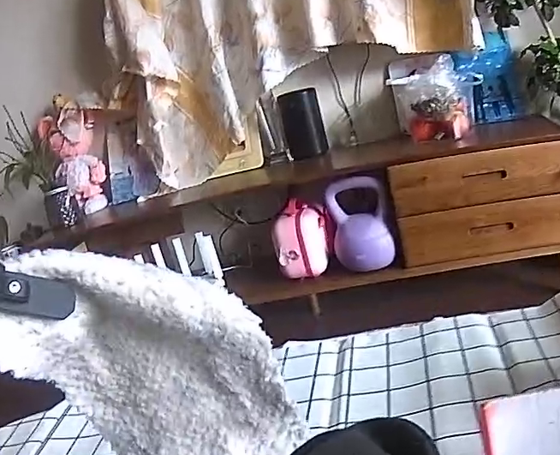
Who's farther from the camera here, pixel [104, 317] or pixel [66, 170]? Pixel [66, 170].
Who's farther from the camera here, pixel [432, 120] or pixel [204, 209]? Pixel [204, 209].
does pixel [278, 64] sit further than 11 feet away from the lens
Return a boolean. False
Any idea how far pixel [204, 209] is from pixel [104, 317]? About 6.1 feet.
